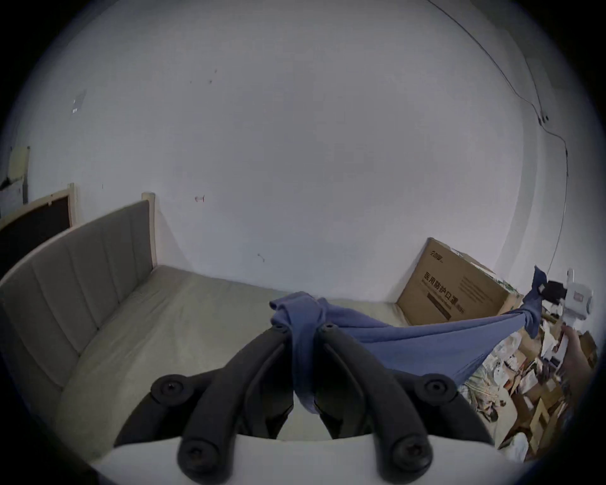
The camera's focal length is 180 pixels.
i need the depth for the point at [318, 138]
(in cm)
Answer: 67.2
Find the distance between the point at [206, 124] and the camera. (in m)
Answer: 0.585
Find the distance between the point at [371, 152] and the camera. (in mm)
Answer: 711
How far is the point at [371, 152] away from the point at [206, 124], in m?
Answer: 0.738
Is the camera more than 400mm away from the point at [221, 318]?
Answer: yes
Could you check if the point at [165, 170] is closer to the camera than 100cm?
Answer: yes
